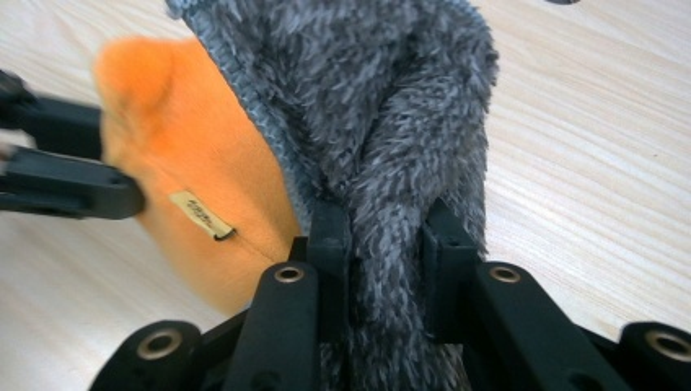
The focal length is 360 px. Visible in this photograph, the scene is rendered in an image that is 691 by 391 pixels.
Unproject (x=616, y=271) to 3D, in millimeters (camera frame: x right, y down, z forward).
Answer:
(155, 43, 201)

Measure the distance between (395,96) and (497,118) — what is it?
181mm

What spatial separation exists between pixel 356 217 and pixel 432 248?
0.063 feet

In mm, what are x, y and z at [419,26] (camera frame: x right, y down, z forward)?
(18, -41, 86)

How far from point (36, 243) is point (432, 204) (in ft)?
0.748

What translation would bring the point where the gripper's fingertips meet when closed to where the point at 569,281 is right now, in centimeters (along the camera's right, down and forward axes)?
(11.8, 4.2, 8.5)

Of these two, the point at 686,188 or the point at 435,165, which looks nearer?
the point at 435,165

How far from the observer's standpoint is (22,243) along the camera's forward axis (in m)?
0.200

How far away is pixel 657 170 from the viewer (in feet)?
0.751

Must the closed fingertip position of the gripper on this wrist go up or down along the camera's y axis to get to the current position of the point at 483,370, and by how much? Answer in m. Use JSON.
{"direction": "down", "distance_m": 0.026}

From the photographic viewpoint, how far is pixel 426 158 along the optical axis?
0.085 metres

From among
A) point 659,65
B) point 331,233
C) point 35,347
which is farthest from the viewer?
point 659,65

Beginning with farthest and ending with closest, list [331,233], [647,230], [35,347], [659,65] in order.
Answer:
[659,65] → [647,230] → [35,347] → [331,233]

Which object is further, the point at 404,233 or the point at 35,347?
the point at 35,347

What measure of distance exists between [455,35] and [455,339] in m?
0.072

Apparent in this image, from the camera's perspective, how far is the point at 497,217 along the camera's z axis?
212 mm

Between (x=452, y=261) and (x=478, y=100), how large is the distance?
43 mm

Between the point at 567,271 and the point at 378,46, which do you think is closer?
the point at 378,46

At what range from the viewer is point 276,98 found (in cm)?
8.3

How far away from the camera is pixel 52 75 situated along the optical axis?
250 mm

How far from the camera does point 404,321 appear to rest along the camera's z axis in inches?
2.97

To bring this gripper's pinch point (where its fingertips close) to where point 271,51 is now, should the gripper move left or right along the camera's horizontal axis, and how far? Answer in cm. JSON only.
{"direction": "left", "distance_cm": 2.6}

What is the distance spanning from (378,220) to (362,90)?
1.26 inches

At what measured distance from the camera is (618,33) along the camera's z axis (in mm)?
280

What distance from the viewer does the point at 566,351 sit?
50 millimetres

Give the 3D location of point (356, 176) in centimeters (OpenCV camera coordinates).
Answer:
(0.3, -0.5, 8.9)

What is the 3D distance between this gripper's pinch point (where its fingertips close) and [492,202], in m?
0.132
